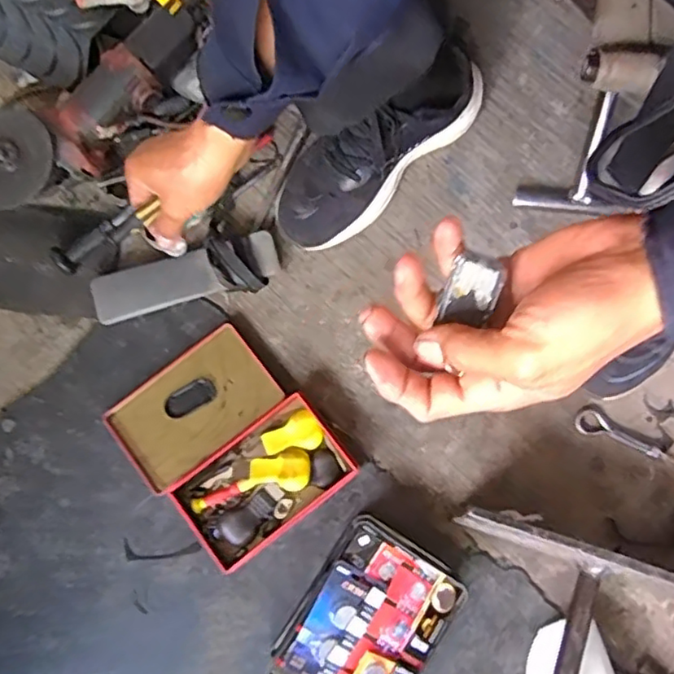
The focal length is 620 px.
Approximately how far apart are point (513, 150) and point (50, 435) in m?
0.557

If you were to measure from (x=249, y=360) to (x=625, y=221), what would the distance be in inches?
16.74

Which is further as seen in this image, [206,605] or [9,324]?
[9,324]

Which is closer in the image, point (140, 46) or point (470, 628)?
point (470, 628)

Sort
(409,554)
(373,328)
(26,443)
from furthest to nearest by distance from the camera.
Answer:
(26,443), (409,554), (373,328)

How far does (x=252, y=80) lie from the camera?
15.88 inches

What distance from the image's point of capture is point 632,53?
414 millimetres

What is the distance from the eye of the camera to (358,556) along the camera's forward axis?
1.790ft

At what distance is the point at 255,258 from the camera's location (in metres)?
0.634

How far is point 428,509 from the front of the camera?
0.592 meters

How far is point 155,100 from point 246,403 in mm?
339

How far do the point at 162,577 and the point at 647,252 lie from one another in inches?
20.06

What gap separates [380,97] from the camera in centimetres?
53.8

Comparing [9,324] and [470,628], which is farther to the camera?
[9,324]

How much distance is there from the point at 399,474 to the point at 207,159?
33.8 cm

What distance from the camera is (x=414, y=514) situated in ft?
1.937

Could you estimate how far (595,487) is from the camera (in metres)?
0.588

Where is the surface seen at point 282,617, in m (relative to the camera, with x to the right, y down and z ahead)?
(-0.051, 0.259, 0.573)

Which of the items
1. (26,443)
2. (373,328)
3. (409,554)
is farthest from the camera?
(26,443)

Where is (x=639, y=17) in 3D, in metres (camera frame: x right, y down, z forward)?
(0.214, -0.226, 0.440)

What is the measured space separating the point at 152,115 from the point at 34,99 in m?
0.143

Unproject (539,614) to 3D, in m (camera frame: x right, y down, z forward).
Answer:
(0.183, 0.251, 0.563)

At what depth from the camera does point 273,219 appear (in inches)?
26.03
